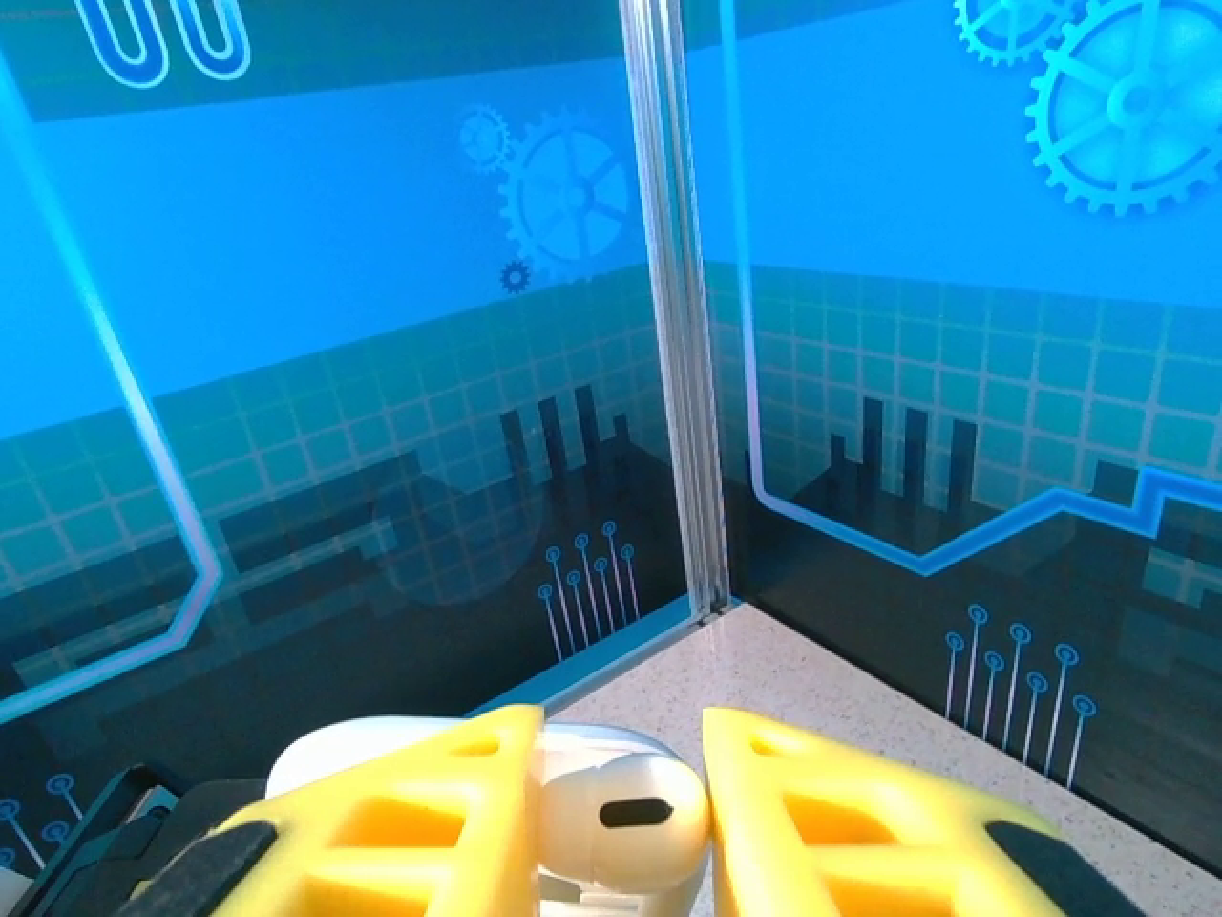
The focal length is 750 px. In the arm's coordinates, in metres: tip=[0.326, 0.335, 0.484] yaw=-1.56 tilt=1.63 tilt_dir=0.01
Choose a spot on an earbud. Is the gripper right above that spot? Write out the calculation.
Earbud: pixel (625, 822)
Spot straight below the gripper: (624, 744)
Gap right in the image ≈ 0.000 m
Gap up in the image ≈ -0.009 m
Image right, in the arm's axes = (cos(yaw), sin(yaw)) = (cos(-1.56), sin(-1.56)) = (0.011, -1.000)
Image up, in the arm's axes = (-sin(yaw), cos(yaw)) = (1.000, 0.011)
Move = gap right × image right + gap up × image up = 0.000 × (0.011, -1.000) + (-0.009) × (1.000, 0.011) = (-0.009, 0.000) m
Target = tip + move = (0.326, 0.335) + (-0.009, 0.000) = (0.317, 0.335) m
Distance to move = √((-0.009)² + 0.000²) = 0.009 m
Lined up (within 0.02 m)? 0.009 < 0.02, so yes
